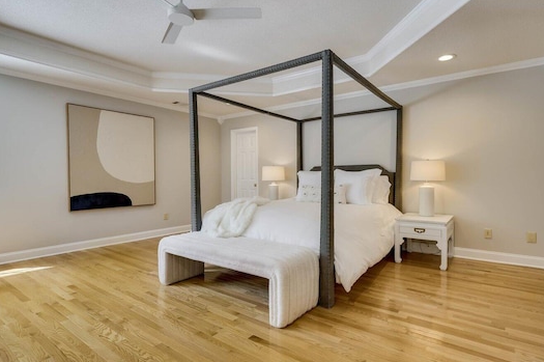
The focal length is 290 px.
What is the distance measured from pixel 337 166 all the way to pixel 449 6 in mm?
2612

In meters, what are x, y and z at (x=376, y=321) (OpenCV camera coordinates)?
(0.77, 1.03, 2.08)

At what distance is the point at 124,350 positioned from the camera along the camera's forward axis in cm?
185

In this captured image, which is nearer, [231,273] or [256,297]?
[256,297]

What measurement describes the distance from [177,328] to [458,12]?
3.19 metres

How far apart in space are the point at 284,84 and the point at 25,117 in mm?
3547

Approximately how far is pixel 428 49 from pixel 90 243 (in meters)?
5.17

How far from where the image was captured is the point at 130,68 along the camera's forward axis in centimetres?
424

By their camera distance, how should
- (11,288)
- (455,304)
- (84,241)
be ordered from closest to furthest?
1. (455,304)
2. (11,288)
3. (84,241)

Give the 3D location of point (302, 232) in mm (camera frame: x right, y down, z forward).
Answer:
(272, 462, 2565)

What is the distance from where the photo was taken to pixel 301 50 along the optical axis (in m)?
3.58

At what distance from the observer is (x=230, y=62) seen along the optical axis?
13.2ft

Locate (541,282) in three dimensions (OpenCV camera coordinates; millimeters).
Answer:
(2649, 999, 2697)

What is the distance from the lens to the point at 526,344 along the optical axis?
172 cm

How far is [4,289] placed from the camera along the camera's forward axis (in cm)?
292

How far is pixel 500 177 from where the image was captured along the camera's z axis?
333cm

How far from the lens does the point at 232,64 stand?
13.5 ft

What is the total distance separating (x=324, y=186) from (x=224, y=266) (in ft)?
3.49

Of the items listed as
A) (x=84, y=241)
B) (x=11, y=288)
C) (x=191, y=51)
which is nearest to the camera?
(x=11, y=288)

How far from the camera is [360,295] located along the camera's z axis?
256 centimetres

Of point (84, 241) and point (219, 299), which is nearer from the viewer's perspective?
point (219, 299)

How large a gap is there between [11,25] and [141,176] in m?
2.53

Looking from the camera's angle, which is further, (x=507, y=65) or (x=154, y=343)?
(x=507, y=65)
